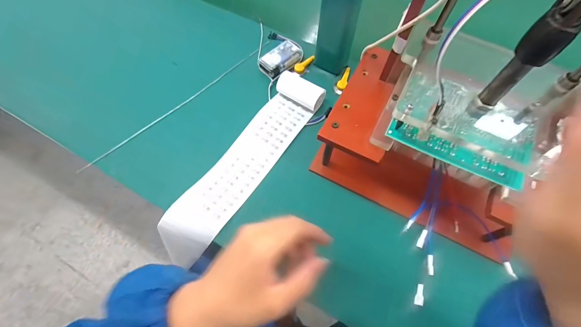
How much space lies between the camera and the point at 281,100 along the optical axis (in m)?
0.441

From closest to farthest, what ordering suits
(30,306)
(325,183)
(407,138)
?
1. (407,138)
2. (325,183)
3. (30,306)

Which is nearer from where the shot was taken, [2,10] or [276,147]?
[276,147]

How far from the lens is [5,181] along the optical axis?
120.8 centimetres

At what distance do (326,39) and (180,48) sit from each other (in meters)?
0.536

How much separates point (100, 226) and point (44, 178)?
33.2 cm

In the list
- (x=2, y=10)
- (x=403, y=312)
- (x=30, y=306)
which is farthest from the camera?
(x=30, y=306)

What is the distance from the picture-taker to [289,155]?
40.1 cm

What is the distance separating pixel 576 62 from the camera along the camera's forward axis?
26.4 centimetres

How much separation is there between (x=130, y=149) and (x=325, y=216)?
0.284 meters

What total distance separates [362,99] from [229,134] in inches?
8.97

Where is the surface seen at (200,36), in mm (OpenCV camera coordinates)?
(-252, -355, 823)

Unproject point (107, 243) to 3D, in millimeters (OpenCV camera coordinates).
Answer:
(-690, 303, 1108)

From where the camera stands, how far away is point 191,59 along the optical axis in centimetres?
84.0

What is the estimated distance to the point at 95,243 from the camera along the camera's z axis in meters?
1.105

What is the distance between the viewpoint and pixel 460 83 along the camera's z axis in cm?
30.3

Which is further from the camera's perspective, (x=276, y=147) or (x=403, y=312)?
(x=276, y=147)

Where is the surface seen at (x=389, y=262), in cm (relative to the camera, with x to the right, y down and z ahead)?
(11.8, 11.8, 35.0)

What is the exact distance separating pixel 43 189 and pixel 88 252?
346mm

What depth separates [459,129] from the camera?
0.938 feet

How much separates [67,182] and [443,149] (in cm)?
141.7

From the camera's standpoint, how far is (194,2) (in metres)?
0.760

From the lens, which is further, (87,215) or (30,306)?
(87,215)
